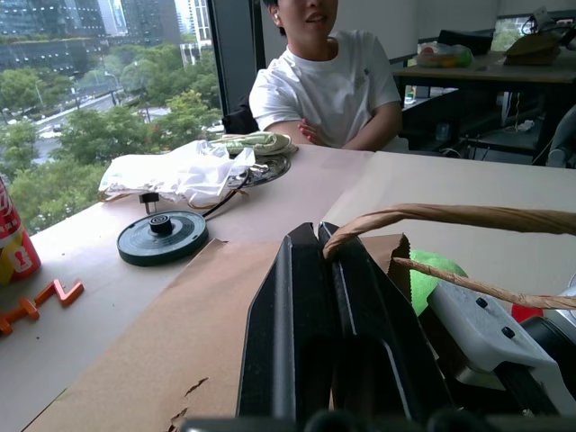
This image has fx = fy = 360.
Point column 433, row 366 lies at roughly 61 mm from the camera.
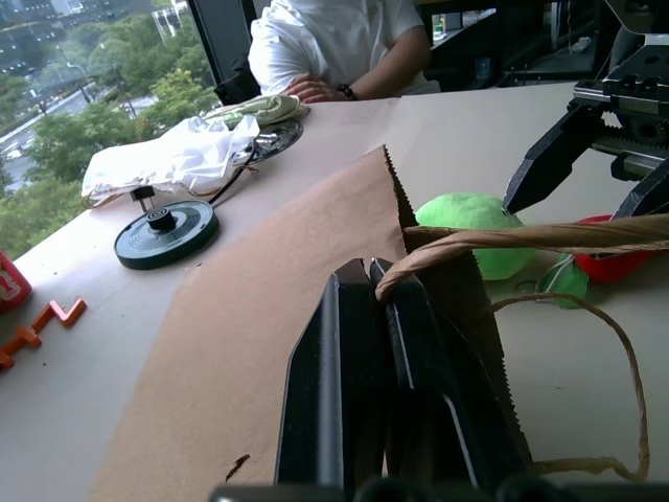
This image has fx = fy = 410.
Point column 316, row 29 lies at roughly 972 mm from the camera.
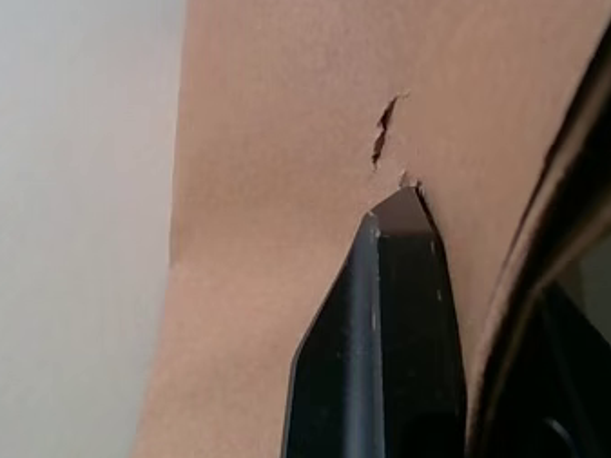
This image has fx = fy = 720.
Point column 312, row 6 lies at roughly 120 mm from the camera.
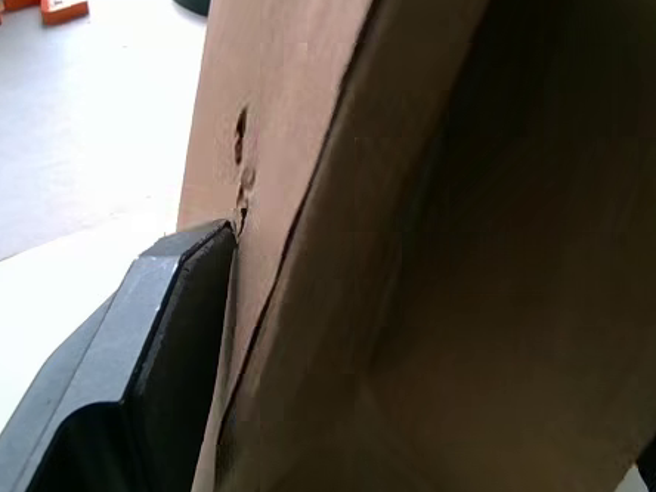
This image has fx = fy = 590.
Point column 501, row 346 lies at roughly 70 mm from the camera.
